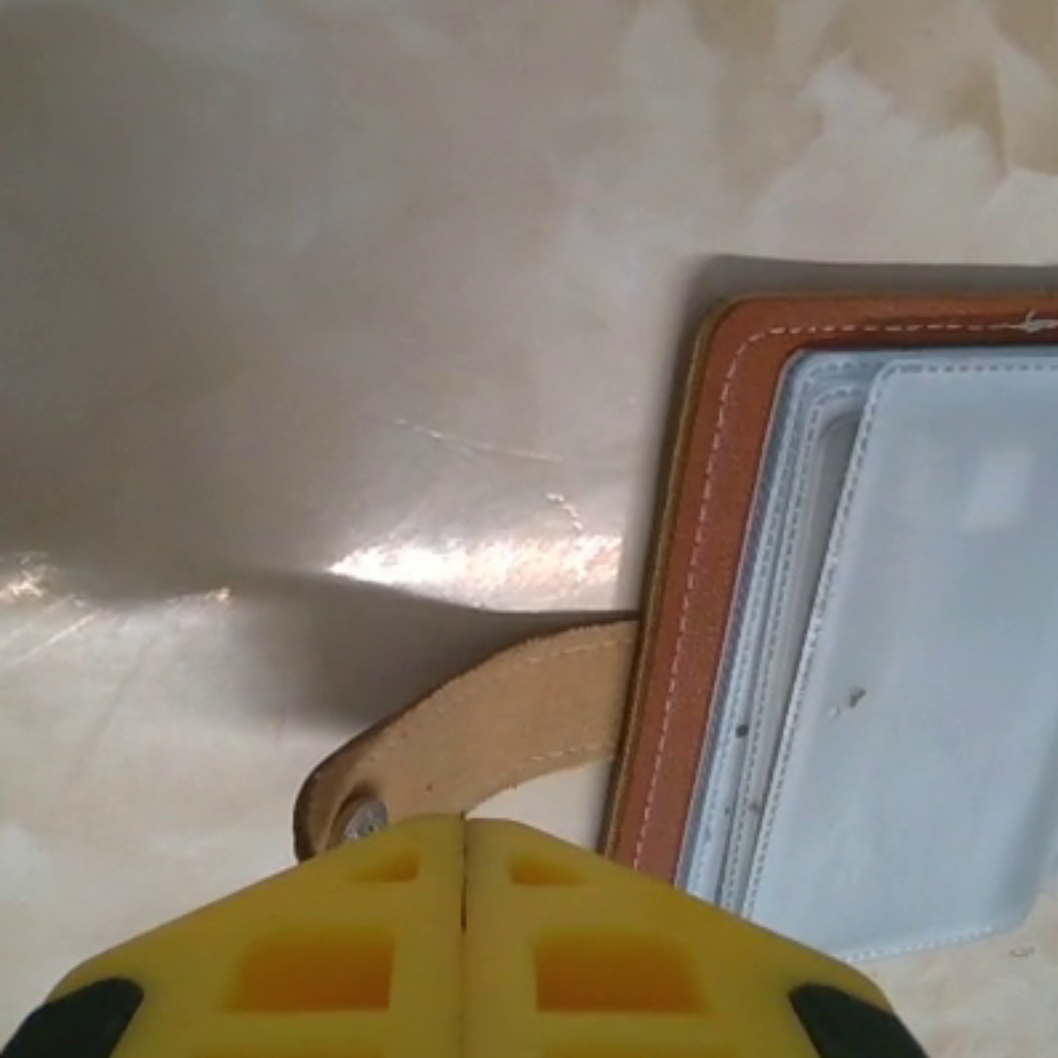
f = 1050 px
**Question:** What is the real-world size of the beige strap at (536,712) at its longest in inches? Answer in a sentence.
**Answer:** The longest visible dimension of the beige strap at (536,712) is 1.7 inches.

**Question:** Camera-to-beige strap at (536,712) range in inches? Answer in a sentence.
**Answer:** The estimated depth of the beige strap at (536,712) from the camera is 5.2 inches.

